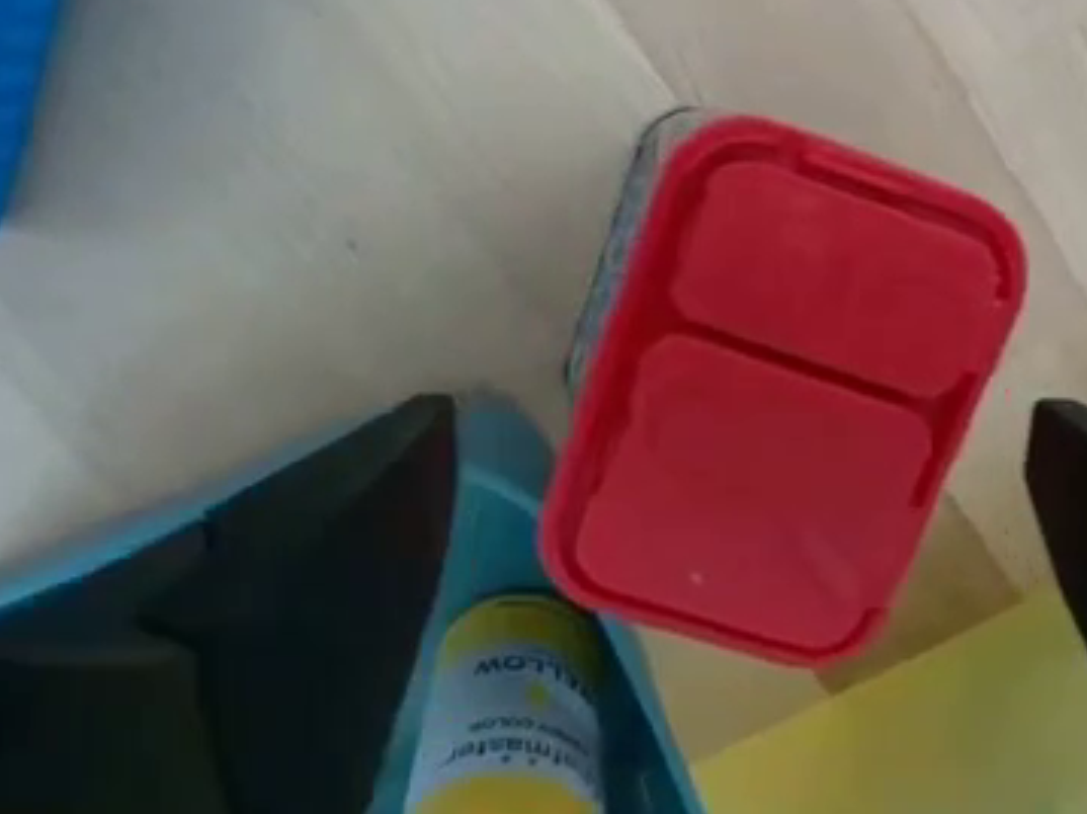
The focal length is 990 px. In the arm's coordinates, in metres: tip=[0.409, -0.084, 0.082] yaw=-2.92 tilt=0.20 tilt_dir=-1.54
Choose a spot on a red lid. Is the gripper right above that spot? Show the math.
Red lid: at (605, 387)
Spot straight below the gripper: (743, 412)
Offset right in the picture ≈ -0.017 m
Offset up in the picture ≈ 0.003 m
Picture right, in the arm's axes = (cos(yaw), sin(yaw)) = (cos(-2.92), sin(-2.92)) = (-0.976, -0.220)
Picture up, in the arm's axes = (-sin(yaw), cos(yaw)) = (0.220, -0.976)
Move = offset right × picture right + offset up × picture up = -0.017 × (-0.976, -0.220) + 0.003 × (0.220, -0.976) = (0.017, 0.001) m
Target = tip + move = (0.409, -0.084) + (0.017, 0.001) = (0.426, -0.083) m
Distance to move = √(0.017² + 0.001²) = 0.017 m
Lined up (within 0.02 m)? 0.017 < 0.02, so yes
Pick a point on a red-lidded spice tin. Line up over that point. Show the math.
Red-lidded spice tin: at (781, 378)
Spot straight below the gripper: (743, 412)
Offset right in the picture ≈ 0.005 m
Offset up in the picture ≈ 0.004 m
Picture right, in the arm's axes = (cos(yaw), sin(yaw)) = (cos(-2.92), sin(-2.92)) = (-0.976, -0.220)
Picture up, in the arm's axes = (-sin(yaw), cos(yaw)) = (0.220, -0.976)
Move = offset right × picture right + offset up × picture up = 0.005 × (-0.976, -0.220) + 0.004 × (0.220, -0.976) = (-0.004, -0.005) m
Target = tip + move = (0.409, -0.084) + (-0.004, -0.005) = (0.405, -0.089) m
Distance to move = √((-0.004)² + (-0.005)²) = 0.006 m
Already lined up (within 0.02 m)? 0.006 < 0.02, so yes
